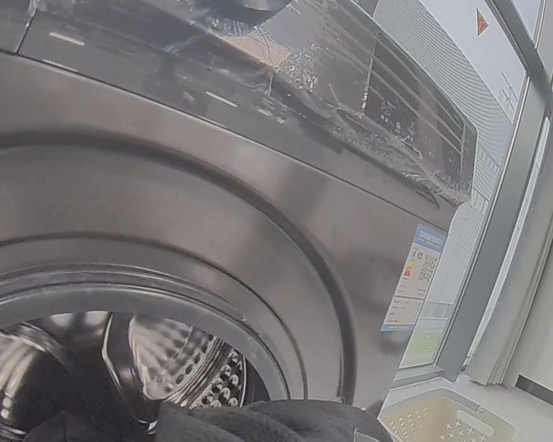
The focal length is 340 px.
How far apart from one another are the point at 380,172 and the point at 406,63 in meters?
0.095

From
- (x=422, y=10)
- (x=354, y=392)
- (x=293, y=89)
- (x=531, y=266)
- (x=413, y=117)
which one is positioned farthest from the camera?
(x=531, y=266)

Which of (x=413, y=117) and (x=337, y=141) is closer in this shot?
(x=337, y=141)

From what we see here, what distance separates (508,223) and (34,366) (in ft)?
6.833

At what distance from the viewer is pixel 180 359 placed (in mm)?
534

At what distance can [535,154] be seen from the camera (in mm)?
1611

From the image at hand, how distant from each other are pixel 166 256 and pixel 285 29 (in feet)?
0.471

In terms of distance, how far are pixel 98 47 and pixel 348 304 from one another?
24.1 centimetres

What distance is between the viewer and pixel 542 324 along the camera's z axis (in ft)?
5.441

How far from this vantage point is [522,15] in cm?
148.7

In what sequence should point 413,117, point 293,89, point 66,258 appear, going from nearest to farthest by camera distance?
point 66,258, point 293,89, point 413,117

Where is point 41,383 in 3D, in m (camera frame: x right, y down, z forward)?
(-0.342, 0.214, 0.402)

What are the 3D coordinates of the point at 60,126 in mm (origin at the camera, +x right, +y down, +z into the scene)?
(-99, -44, 144)

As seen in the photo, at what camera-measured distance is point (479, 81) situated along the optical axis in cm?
139.3

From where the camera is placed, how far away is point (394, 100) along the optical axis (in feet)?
0.784

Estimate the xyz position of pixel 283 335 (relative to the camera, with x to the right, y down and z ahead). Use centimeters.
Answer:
(0.4, 8.7, 24.9)

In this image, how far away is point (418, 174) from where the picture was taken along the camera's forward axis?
26.6 cm

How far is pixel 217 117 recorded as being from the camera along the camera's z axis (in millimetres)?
178

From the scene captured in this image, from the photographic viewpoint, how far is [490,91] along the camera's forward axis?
1.462 metres

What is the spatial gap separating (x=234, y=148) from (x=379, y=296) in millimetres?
186

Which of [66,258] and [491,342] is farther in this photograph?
[491,342]

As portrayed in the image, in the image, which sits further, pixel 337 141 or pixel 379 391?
pixel 379 391

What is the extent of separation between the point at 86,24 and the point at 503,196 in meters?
2.096
